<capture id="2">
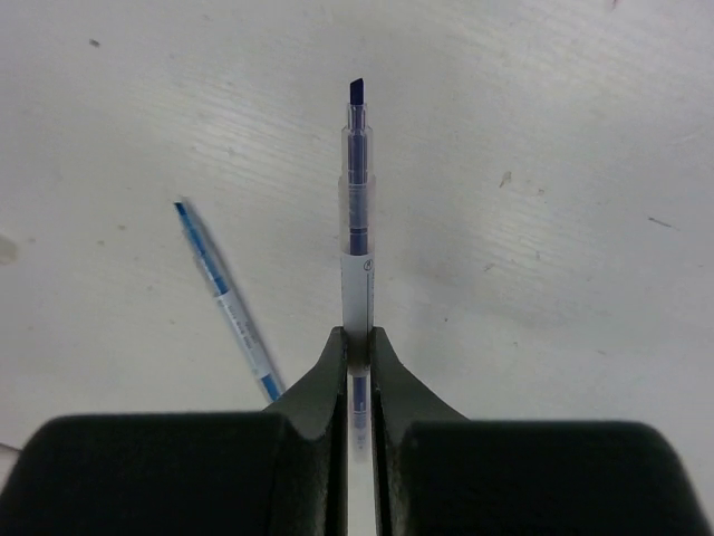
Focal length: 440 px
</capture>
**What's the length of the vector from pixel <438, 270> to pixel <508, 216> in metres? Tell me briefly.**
Going straight from pixel <438, 270> to pixel <508, 216> covers 0.037 m.

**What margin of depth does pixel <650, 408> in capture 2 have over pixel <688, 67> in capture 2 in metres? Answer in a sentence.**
The front-to-back separation from pixel <688, 67> in capture 2 back to pixel <650, 408> in capture 2 is 0.062 m.

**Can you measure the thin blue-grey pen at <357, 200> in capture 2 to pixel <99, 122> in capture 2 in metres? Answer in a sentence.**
The estimated distance from pixel <99, 122> in capture 2 to the thin blue-grey pen at <357, 200> in capture 2 is 0.134 m.

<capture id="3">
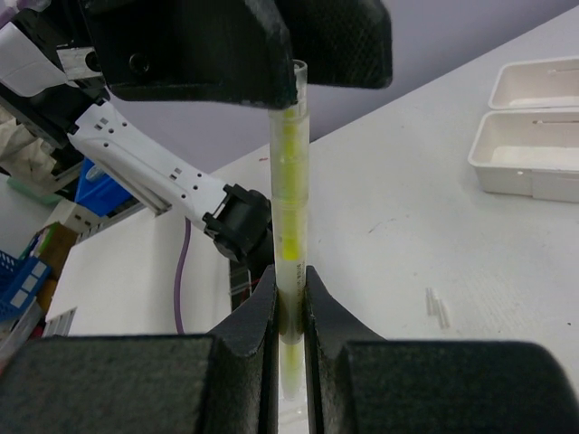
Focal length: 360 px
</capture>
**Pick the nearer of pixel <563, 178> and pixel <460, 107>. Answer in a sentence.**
Between pixel <563, 178> and pixel <460, 107>, the one more in the foreground is pixel <563, 178>.

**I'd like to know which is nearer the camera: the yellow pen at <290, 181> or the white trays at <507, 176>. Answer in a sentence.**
Out of the yellow pen at <290, 181> and the white trays at <507, 176>, closest to the camera is the yellow pen.

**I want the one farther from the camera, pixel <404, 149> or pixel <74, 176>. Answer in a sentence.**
Of the pair pixel <404, 149> and pixel <74, 176>, the one farther out is pixel <74, 176>.

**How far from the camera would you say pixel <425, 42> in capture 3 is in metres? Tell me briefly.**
Pixel <425, 42> in capture 3 is at a depth of 0.641 m.

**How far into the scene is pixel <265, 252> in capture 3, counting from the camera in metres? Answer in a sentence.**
Seen from the camera, pixel <265, 252> in capture 3 lies at a depth of 0.509 m.

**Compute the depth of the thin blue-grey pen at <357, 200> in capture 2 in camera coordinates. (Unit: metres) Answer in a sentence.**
From where the picture was taken, the thin blue-grey pen at <357, 200> in capture 2 is about 0.115 m away.

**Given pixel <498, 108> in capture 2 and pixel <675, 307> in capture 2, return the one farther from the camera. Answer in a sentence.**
Of pixel <498, 108> in capture 2 and pixel <675, 307> in capture 2, the camera is farther from pixel <675, 307> in capture 2.

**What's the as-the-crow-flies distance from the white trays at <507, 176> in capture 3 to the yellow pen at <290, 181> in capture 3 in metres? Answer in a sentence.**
The distance separating the white trays at <507, 176> in capture 3 and the yellow pen at <290, 181> in capture 3 is roughly 0.416 m.

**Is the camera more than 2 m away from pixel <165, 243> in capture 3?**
No.

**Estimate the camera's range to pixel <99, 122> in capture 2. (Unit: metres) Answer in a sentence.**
From where the picture was taken, pixel <99, 122> in capture 2 is about 0.180 m away.

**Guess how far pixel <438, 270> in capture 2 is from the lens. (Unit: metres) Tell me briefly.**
The camera depth at pixel <438, 270> in capture 2 is 0.191 m.

